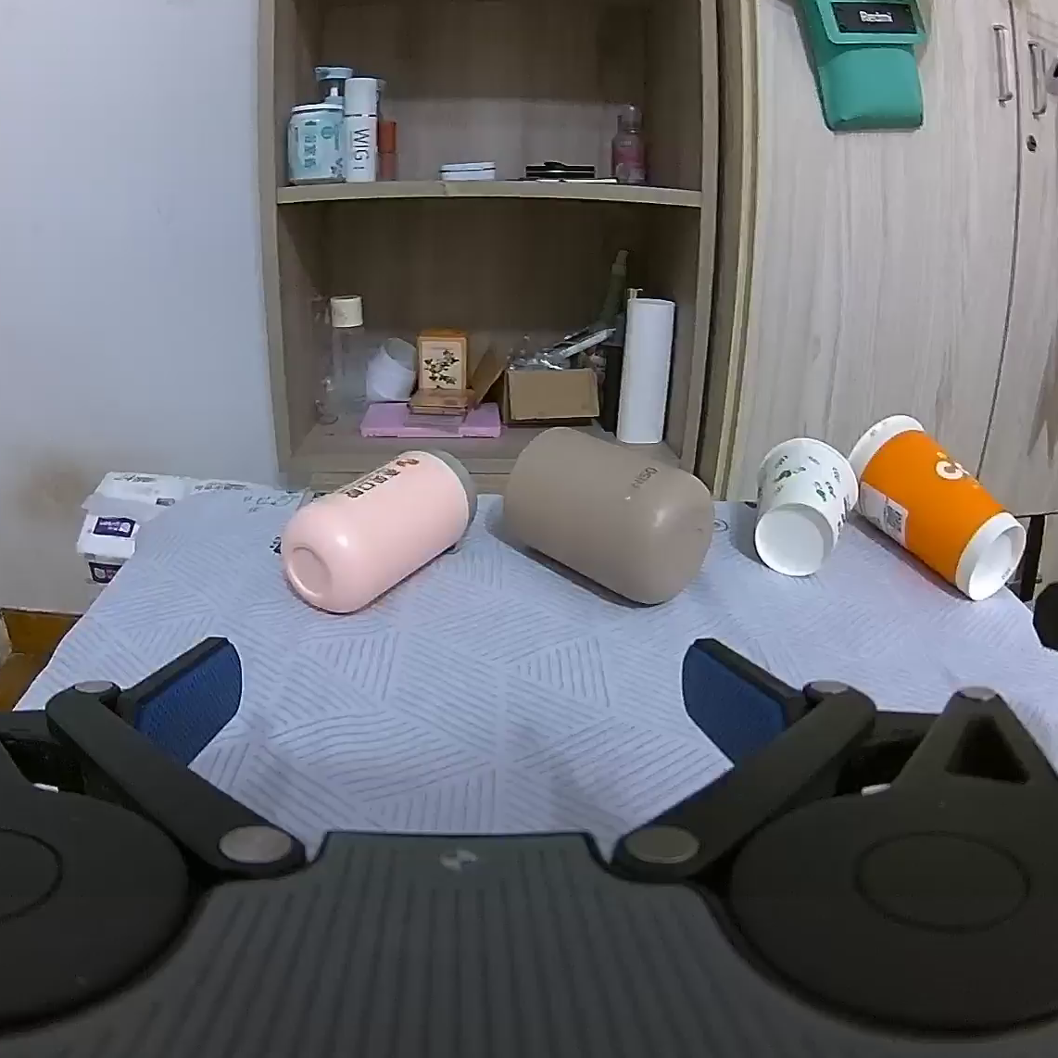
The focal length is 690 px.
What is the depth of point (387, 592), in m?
0.378
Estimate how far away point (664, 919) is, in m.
0.049
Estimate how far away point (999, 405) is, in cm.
67.1
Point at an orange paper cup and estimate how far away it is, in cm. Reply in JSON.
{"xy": [916, 494], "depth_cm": 38.6}
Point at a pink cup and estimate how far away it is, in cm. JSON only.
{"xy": [350, 544], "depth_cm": 33.7}
